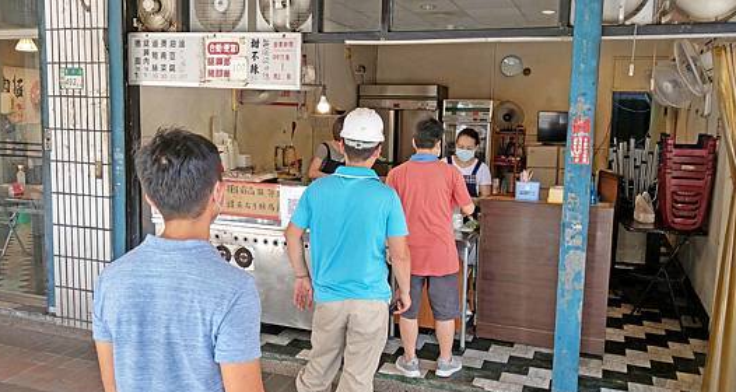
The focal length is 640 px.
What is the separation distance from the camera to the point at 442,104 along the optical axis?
10328 millimetres

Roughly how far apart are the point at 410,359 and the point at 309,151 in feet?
17.9

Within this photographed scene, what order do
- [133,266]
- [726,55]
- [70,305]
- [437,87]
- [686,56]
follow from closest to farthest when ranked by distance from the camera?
[133,266] < [726,55] < [686,56] < [70,305] < [437,87]

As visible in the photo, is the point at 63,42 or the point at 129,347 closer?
the point at 129,347

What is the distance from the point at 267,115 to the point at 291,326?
3.83 m

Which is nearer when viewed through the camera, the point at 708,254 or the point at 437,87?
the point at 708,254

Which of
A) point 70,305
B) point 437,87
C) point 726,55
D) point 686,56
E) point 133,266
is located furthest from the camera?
point 437,87

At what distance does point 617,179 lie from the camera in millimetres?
5717

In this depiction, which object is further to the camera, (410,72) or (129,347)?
(410,72)

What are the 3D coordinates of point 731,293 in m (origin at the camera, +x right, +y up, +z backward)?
(2.02, -0.54, -3.61)

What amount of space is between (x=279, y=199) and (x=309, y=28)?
1231 millimetres

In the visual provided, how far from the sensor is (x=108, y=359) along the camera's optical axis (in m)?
1.70

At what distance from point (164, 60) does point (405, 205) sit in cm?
205

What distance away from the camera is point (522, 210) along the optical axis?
15.6 feet

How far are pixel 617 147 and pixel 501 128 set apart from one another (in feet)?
6.05

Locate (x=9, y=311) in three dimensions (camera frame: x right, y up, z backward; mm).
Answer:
(-2957, -951, -5271)

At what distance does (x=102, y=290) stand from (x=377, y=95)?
939 centimetres

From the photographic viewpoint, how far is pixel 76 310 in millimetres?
5048

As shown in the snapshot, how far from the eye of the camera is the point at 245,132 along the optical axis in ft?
24.5

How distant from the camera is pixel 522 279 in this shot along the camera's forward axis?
190 inches

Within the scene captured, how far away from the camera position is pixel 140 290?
61.5 inches

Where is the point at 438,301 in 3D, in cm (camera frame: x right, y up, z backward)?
(46, -69, -419)

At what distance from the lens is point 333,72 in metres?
9.63
